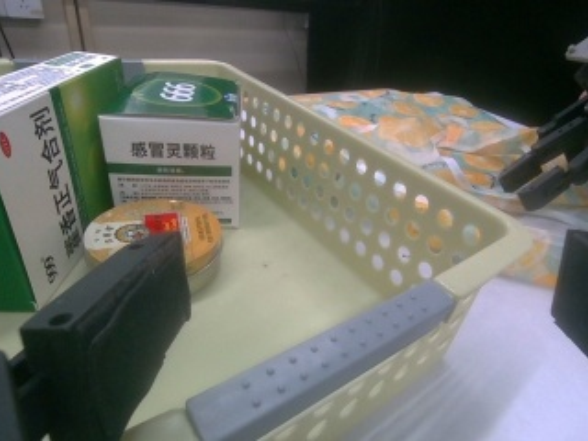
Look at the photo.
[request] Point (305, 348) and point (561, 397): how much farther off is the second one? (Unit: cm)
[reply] about 9.0 cm
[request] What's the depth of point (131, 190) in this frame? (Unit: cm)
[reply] about 25.0 cm
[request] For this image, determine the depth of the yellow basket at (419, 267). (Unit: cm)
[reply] about 20.2 cm
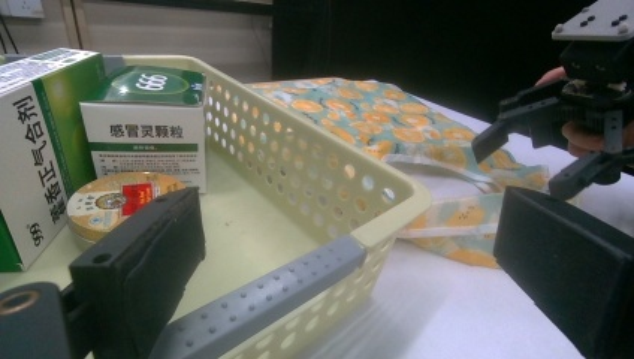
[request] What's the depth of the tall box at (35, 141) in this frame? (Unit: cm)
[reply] about 17.9 cm
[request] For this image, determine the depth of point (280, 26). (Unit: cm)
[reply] about 152.8 cm
